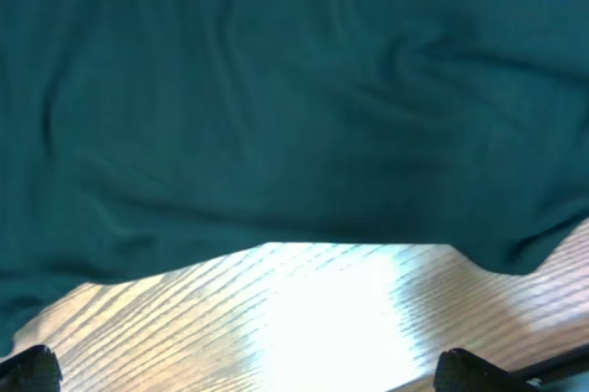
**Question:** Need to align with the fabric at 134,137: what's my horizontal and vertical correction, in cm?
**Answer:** Left: 8.4 cm; up: 0.5 cm.

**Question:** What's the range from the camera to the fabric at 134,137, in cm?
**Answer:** 29.7 cm.

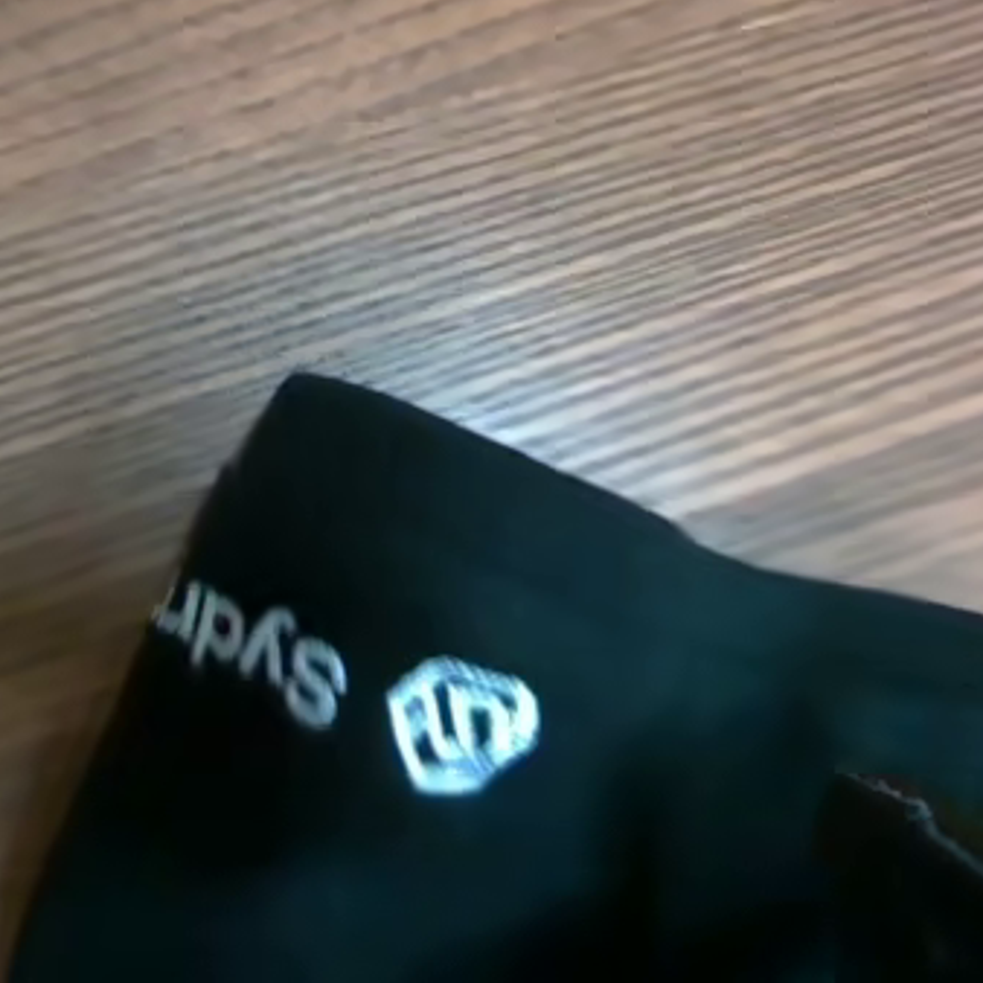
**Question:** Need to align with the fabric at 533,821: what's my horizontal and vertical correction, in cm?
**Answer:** Right: 2.4 cm; down: 3.4 cm.

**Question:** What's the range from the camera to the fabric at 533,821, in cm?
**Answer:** 13.6 cm.

